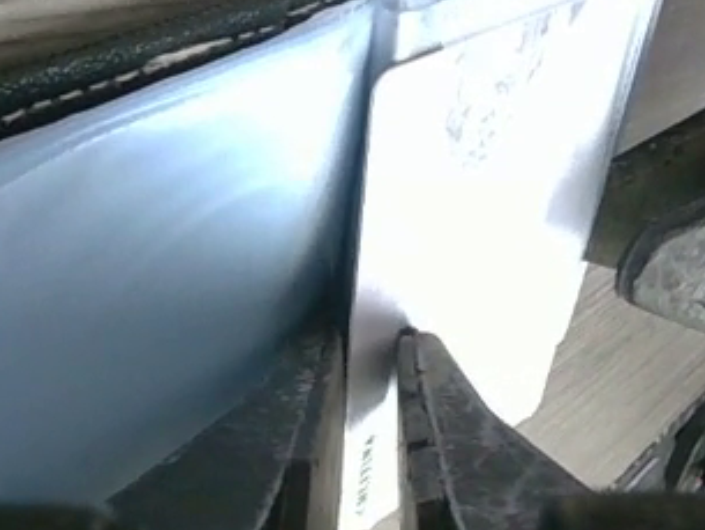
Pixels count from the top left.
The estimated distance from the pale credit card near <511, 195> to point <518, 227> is 0.8 cm.
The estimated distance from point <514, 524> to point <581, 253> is 11.1 cm.
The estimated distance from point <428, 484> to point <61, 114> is 4.7 cm.
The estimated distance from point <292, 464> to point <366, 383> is 5.3 cm.
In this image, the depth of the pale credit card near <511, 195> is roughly 15.3 cm.
